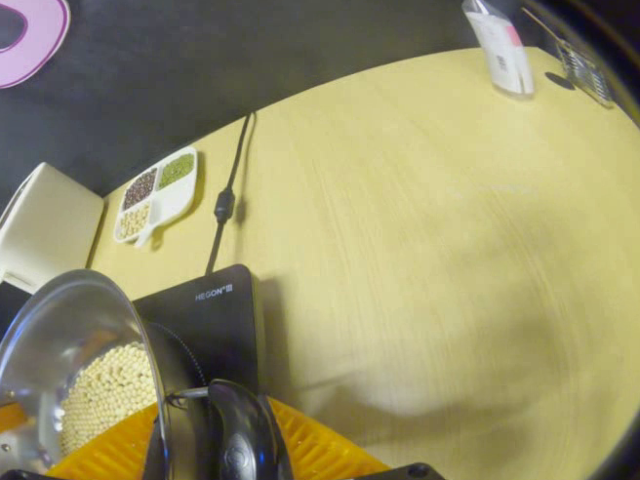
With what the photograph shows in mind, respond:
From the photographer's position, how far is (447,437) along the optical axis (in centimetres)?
13.1

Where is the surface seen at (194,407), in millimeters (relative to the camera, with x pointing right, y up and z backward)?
(-48, -80, -106)

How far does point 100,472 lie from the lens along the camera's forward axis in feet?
0.163

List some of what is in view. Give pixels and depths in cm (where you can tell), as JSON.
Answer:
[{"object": "bottle", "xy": [498, 39]}, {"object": "small wire rack", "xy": [586, 72]}, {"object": "pot", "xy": [55, 347], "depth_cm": 19.5}, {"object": "cooktop", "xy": [216, 312]}]

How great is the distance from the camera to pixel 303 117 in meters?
0.365

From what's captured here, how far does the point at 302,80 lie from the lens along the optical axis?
39.4cm

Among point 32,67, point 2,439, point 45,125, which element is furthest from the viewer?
point 45,125

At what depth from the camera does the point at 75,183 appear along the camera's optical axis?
1.291 feet

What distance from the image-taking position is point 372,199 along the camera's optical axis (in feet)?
0.829

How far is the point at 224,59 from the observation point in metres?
0.340

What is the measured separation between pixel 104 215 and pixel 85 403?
0.370 meters

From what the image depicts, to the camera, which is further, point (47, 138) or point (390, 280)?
point (47, 138)

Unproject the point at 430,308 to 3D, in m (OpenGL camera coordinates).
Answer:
(0.072, -0.045, -0.185)

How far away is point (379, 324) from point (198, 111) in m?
0.403

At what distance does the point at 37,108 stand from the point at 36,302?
35.8cm

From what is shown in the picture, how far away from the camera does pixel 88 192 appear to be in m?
0.413

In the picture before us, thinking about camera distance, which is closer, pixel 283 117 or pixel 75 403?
pixel 75 403

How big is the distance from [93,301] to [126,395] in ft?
0.293
